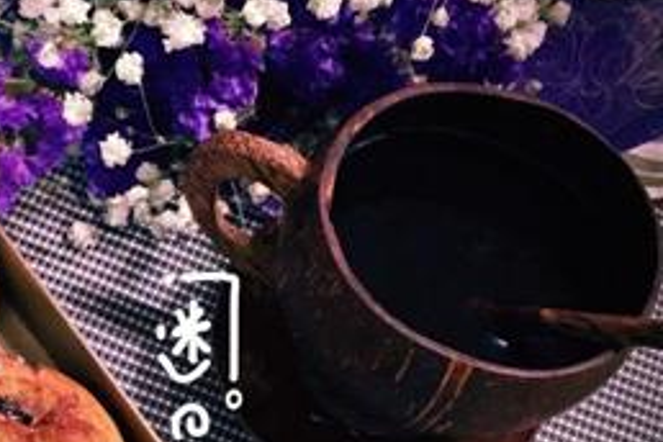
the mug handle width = 0.030m.
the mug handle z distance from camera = 0.516m.
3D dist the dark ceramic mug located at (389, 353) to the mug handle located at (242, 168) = 0.063m.
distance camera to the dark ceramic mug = 0.491m.
